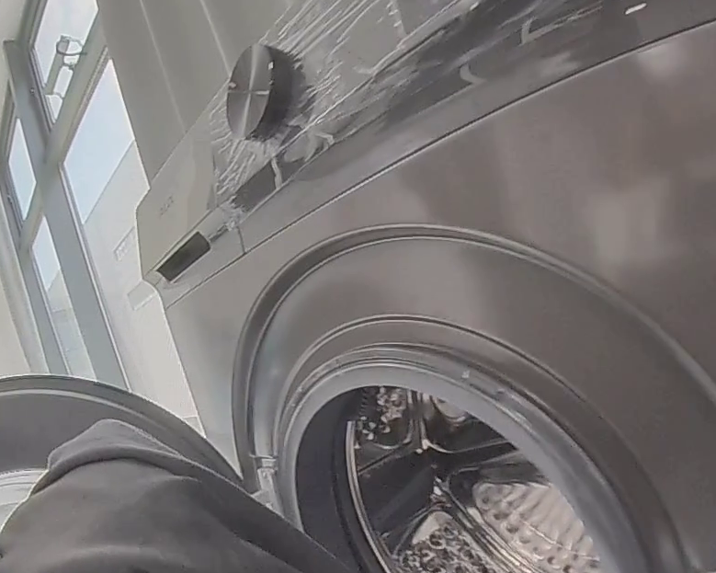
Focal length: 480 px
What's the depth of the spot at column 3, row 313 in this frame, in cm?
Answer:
approx. 301.2 centimetres
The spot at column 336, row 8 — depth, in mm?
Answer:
approx. 246 millimetres
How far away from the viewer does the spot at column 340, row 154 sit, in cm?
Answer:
approx. 26.0 centimetres
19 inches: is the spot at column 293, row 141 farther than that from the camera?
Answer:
nope
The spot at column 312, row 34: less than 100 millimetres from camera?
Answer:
nope
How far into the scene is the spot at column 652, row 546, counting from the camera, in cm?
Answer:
approx. 17.8 centimetres
